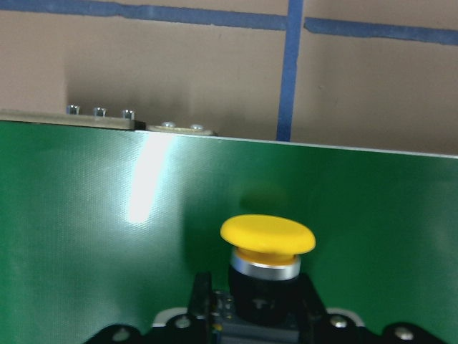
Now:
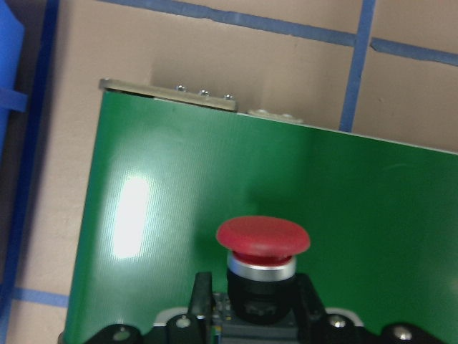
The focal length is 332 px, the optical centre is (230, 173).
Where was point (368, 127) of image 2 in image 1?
[310, 119]
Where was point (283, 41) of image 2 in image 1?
[205, 32]
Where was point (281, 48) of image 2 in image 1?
[204, 41]
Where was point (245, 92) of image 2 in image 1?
[169, 95]
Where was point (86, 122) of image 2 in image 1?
hidden
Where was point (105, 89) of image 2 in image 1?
out of view
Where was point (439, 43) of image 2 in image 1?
[383, 15]
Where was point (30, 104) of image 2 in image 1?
out of view
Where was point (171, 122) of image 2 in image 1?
[61, 150]
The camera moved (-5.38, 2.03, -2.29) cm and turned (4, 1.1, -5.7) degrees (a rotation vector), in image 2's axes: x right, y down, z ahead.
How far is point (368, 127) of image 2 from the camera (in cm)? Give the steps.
Same point in image 1: (310, 119)
Lens distortion: small
Corrected for the turn = (310, 119) rotated by (-4, -1.1, 5.7) degrees = (306, 150)
Disparity in x = 306 - 368 = -62 px
Pixels from centre = 306 - 230 = 76 px
Depth = (focal length * move right - pixels from centre * move ahead) / disparity = (332 * (-5.38) - 76 * (-2.29)) / (-62) = (-1786.16 - (-174.04)) / (-62) = -1612.12 / (-62) = 26.0 cm
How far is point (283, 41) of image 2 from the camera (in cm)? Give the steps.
Same point in image 1: (205, 32)
Lens distortion: small
Corrected for the turn = (205, 32) rotated by (-4, -1.1, 5.7) degrees = (212, 56)
Disparity in x = 212 - 283 = -71 px
Pixels from centre = 212 - 230 = -18 px
Depth = (focal length * move right - pixels from centre * move ahead) / disparity = (332 * (-5.38) - (-18) * (-2.29)) / (-71) = (-1786.16 - 41.22) / (-71) = -1827.38 / (-71) = 25.7 cm
